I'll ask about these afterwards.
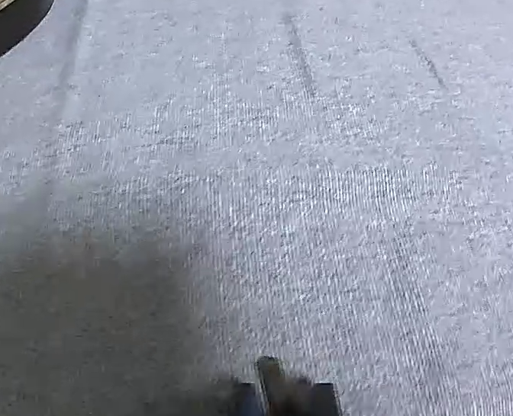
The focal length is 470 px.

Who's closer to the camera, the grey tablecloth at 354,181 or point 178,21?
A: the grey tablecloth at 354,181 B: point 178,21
A: the grey tablecloth at 354,181

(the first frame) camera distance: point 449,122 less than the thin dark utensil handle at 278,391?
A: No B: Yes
A: No

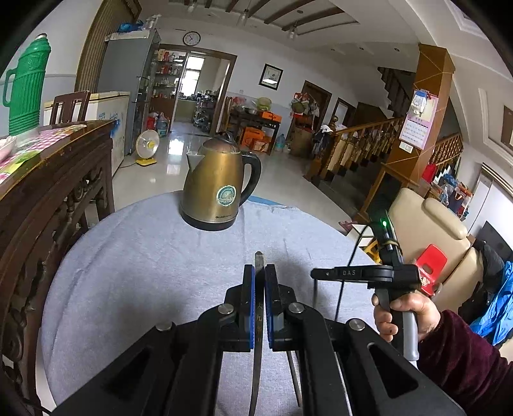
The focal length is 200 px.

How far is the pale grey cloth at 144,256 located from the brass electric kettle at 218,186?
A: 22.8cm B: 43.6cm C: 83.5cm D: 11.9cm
A: 22.8cm

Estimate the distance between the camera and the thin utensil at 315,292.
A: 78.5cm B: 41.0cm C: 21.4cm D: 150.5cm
B: 41.0cm

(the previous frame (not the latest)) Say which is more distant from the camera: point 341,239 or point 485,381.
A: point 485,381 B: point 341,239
B: point 341,239

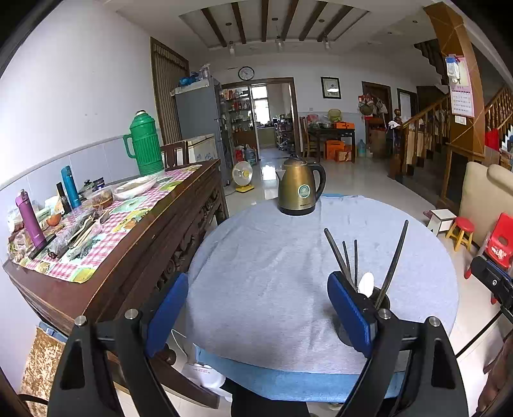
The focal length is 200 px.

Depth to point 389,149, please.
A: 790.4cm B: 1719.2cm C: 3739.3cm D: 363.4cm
D: 363.4cm

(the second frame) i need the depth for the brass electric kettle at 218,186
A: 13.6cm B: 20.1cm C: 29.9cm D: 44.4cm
D: 44.4cm

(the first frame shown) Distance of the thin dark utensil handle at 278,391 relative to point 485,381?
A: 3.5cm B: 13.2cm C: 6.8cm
C: 6.8cm

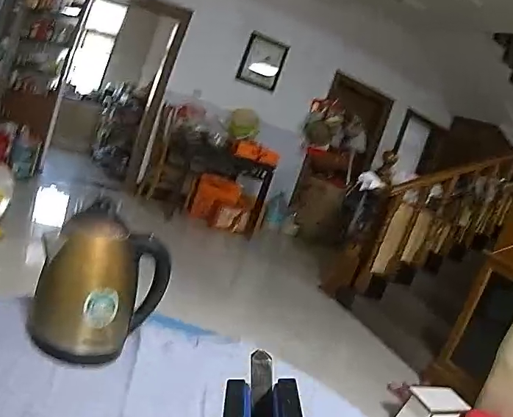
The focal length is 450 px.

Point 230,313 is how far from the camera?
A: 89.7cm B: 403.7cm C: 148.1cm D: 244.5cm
D: 244.5cm

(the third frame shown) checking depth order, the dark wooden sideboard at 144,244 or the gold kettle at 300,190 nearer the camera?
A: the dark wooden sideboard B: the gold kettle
A: the dark wooden sideboard

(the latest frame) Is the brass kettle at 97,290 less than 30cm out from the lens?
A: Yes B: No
B: No

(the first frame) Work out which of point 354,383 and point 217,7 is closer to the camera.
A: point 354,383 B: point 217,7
A: point 354,383

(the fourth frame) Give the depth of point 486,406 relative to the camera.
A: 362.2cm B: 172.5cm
B: 172.5cm

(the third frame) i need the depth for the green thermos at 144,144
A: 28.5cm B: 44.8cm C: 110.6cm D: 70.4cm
D: 70.4cm

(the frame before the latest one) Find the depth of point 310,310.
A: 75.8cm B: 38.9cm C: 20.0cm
B: 38.9cm

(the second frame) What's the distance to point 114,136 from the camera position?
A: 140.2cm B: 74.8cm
A: 140.2cm

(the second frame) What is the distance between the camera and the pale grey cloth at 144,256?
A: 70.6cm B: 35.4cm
B: 35.4cm

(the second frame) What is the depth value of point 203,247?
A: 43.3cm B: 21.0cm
A: 43.3cm

